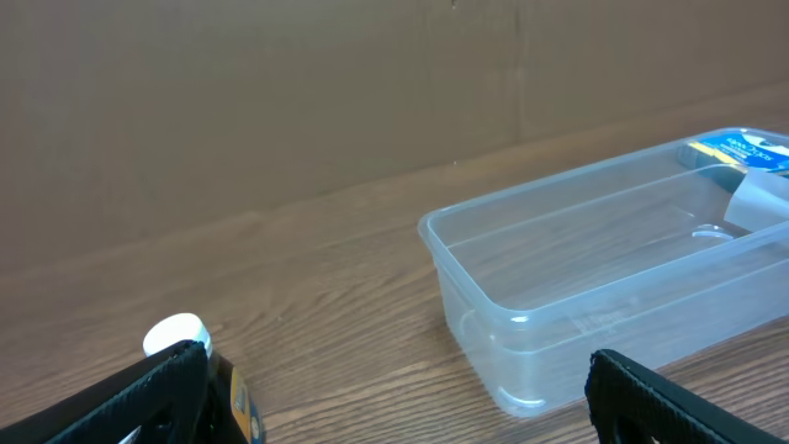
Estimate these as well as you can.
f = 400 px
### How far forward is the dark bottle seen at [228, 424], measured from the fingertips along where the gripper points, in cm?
8

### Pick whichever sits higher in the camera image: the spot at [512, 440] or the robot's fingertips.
the robot's fingertips

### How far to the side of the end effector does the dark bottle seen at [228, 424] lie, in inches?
left: 4

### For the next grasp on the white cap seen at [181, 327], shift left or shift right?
left

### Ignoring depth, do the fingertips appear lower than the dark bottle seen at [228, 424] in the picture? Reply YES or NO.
NO

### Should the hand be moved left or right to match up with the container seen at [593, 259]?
right

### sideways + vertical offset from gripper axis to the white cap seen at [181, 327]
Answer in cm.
left: 11, then down: 7

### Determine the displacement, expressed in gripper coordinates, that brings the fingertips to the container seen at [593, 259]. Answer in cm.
right: 18, then down: 12, then forward: 25

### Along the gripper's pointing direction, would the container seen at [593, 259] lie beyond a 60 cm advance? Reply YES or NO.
NO

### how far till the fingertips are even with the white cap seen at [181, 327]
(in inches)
4

